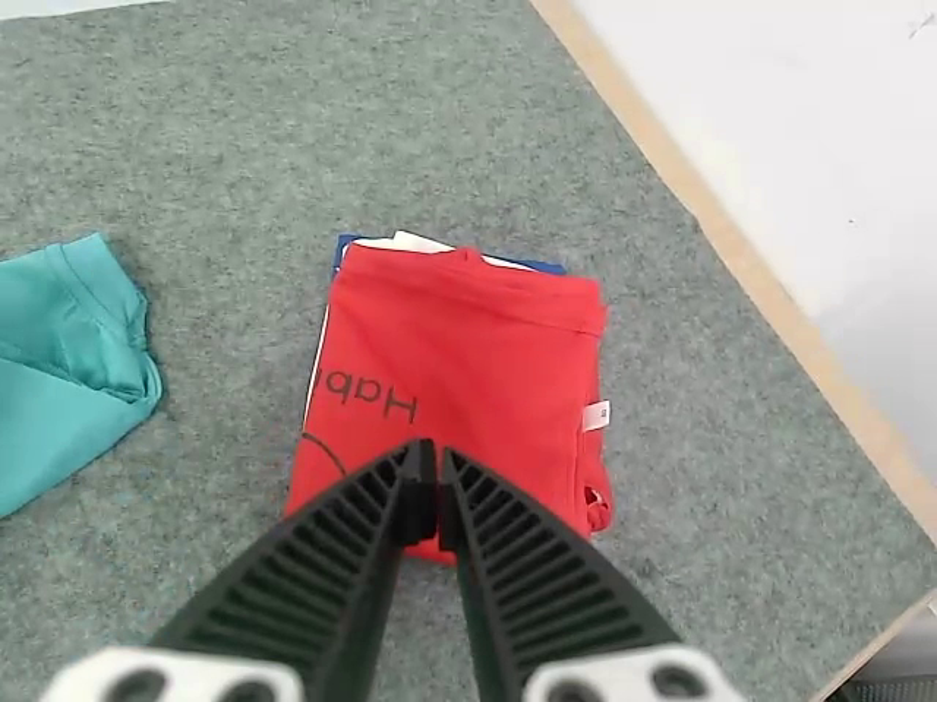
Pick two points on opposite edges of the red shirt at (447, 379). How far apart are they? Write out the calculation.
Actual size ≈ 15.2 cm
Edge pixels: (312, 368), (598, 392)
Size in pixels = √((598 − 312)² + (392 − 368)²) = 287 px
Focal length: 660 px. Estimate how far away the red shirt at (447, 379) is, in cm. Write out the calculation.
Depth = focal length × actual size ÷ size in pixels = 660 × 15.2 ÷ 287 = 35.0 cm
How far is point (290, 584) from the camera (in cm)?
9.2
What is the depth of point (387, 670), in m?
0.32
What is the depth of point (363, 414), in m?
0.33
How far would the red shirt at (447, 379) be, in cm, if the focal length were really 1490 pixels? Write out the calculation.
Depth = focal length × actual size ÷ size in pixels = 1490 × 15.2 ÷ 287 = 78.9 cm
